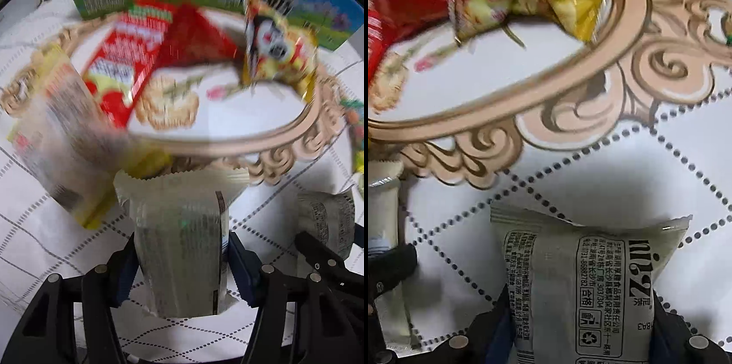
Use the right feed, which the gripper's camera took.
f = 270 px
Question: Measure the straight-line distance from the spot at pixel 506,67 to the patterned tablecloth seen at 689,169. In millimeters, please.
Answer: It's about 101mm.

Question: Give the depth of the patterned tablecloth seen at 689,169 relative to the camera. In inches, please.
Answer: Roughly 4in from the viewpoint.

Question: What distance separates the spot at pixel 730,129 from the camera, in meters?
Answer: Its depth is about 0.10m.

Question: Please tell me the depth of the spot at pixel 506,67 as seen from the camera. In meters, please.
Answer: It's roughly 0.13m from the lens.

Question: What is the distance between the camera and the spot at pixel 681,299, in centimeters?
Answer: Somewhere near 10cm.

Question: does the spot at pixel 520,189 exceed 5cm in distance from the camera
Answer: yes

